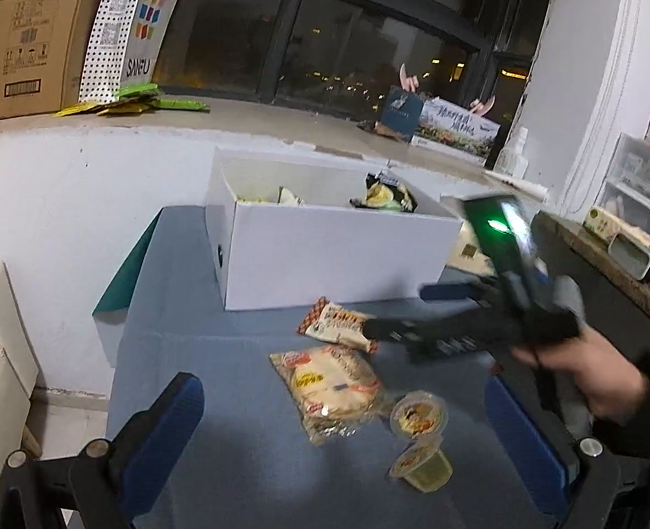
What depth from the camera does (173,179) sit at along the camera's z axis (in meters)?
0.50

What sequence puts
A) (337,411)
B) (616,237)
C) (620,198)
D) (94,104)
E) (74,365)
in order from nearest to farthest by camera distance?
1. (337,411)
2. (94,104)
3. (616,237)
4. (74,365)
5. (620,198)

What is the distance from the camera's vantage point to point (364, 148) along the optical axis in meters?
0.64

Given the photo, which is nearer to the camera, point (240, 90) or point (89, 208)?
point (89, 208)

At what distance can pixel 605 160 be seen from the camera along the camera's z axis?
2.344 feet

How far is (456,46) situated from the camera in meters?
1.00

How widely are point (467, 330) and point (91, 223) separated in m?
0.59

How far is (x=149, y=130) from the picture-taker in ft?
1.48

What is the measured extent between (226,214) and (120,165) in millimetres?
294

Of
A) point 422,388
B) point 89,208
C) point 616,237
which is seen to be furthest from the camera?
point 616,237

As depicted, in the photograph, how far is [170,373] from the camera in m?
0.25

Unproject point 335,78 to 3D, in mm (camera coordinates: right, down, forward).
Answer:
(26, -606, 989)

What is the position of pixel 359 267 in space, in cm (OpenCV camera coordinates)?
(3.9, 0.3, 37.7)

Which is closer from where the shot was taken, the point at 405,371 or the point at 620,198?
the point at 405,371

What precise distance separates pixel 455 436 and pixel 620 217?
94.2 centimetres

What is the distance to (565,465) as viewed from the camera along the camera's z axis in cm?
5.5

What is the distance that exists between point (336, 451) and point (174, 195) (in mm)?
461

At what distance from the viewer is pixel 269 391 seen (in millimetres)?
268

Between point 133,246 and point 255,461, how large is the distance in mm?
473

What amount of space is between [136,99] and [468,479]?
0.75 meters

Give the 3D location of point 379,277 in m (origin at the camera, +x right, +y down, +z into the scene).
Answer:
(0.065, 0.015, 0.400)

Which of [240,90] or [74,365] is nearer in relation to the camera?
[74,365]

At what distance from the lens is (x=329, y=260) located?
354mm
